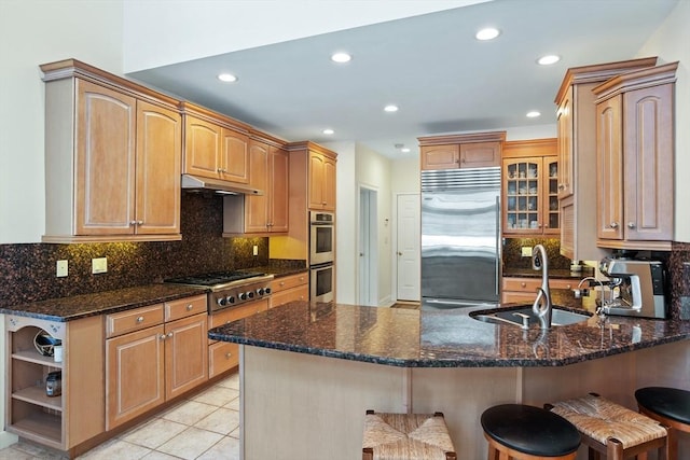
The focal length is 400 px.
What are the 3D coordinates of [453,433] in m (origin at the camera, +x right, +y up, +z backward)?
(0.50, -0.94, -1.83)

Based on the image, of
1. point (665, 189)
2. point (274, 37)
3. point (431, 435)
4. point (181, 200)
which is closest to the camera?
point (431, 435)

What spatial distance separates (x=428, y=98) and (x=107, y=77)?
259cm

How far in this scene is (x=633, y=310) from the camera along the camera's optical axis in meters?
2.30

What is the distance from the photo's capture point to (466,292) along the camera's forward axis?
447 cm

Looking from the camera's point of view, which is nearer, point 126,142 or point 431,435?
point 431,435

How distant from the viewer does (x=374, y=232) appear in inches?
260

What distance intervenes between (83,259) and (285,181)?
2440 millimetres

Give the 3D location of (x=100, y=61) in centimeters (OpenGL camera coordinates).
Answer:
(-182, 125, -297)

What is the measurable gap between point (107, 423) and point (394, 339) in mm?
2028

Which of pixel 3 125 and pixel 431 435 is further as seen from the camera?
pixel 3 125

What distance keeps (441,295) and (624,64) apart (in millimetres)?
2835

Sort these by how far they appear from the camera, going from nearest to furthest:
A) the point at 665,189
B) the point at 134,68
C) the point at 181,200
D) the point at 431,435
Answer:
the point at 431,435, the point at 665,189, the point at 134,68, the point at 181,200

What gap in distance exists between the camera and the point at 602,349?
166 cm

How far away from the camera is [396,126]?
469cm

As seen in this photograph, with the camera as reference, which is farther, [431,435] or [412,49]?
[412,49]

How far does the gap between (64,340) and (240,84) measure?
2.27 meters

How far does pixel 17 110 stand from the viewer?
2.51m

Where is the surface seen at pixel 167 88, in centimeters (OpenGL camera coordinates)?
(-155, 124, -349)

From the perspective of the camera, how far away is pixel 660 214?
2172mm

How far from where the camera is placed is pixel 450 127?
15.5 ft

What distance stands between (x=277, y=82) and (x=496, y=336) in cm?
258

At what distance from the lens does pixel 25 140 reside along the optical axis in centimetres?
255
